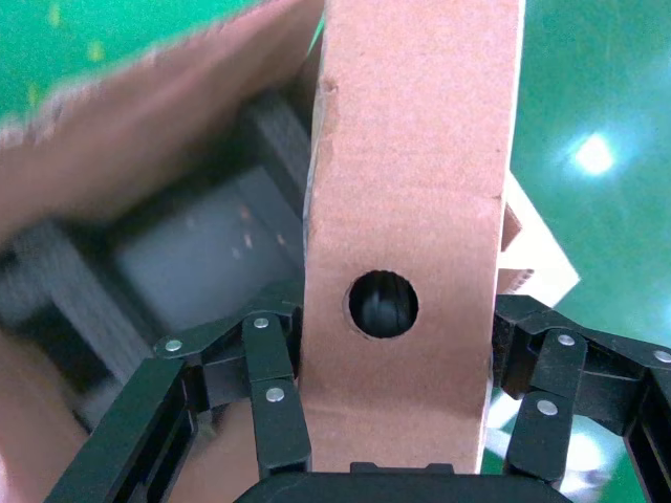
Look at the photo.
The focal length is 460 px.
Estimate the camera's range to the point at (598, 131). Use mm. 656
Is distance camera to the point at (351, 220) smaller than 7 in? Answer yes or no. yes
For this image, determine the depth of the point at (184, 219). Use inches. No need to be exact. 22
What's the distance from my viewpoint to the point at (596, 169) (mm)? 655
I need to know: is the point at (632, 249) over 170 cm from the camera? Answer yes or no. no
